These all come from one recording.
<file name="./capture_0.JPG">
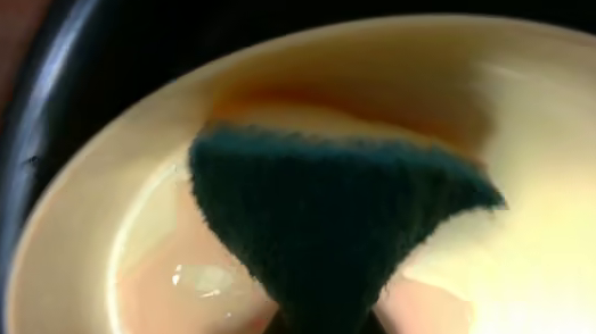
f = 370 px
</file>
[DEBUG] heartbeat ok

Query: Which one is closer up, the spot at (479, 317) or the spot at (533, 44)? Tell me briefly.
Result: The spot at (533, 44), by the look of it.
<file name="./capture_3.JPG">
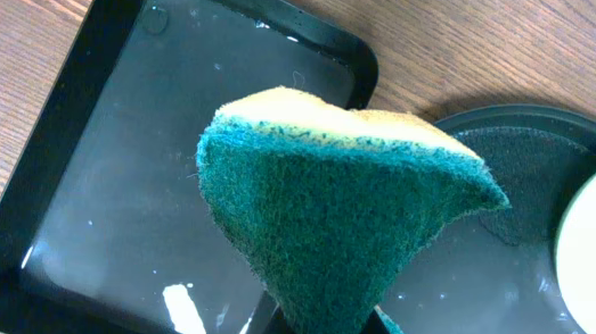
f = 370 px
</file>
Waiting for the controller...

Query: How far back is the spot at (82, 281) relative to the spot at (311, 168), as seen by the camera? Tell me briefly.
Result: Estimated 22.1 centimeters.
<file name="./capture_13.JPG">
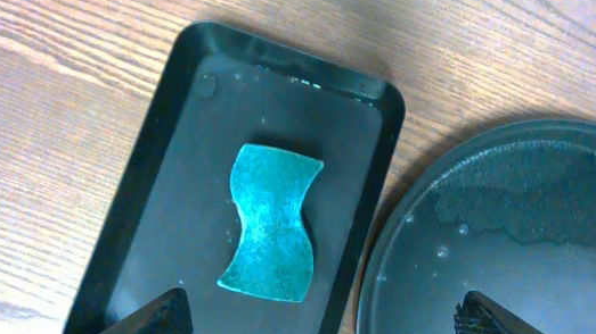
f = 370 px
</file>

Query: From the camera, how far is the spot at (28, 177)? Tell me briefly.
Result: About 31.7 centimeters.
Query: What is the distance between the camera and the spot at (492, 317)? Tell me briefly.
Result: 7.9 centimeters or so.
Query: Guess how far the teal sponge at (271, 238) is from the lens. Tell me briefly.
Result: Roughly 28.3 centimeters from the viewpoint.
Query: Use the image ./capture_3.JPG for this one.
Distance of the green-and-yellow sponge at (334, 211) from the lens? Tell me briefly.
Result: Its depth is about 6.1 centimeters.
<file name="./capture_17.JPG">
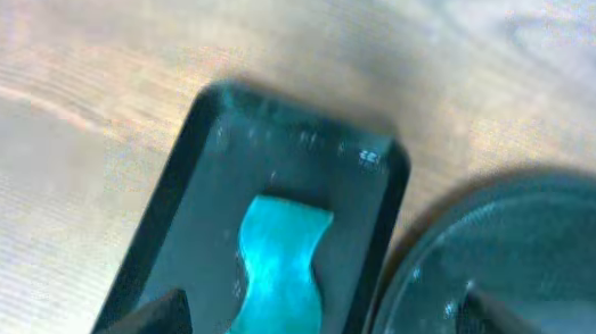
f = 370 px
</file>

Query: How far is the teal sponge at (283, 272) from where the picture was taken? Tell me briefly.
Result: Looks like 28.8 centimeters.
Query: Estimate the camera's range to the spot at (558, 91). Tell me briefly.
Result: That's 36.0 centimeters.
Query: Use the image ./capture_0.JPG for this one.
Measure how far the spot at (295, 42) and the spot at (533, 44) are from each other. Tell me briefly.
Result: They're about 4.8 centimeters apart.
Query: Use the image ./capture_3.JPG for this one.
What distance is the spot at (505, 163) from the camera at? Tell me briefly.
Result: 29.9 centimeters from the camera.
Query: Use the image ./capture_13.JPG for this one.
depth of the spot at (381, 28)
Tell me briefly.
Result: I'd say 34.0 centimeters.
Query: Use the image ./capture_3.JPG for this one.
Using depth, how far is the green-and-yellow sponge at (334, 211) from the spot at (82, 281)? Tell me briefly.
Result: Close to 28.6 centimeters.
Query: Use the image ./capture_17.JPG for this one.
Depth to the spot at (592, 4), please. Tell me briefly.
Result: Looks like 38.5 centimeters.
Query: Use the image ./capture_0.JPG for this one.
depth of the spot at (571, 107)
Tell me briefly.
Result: Roughly 7.8 centimeters.
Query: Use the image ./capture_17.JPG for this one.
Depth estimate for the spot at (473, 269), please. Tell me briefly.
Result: Around 31.3 centimeters.
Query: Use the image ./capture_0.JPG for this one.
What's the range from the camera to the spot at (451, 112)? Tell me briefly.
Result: About 8.1 centimeters.
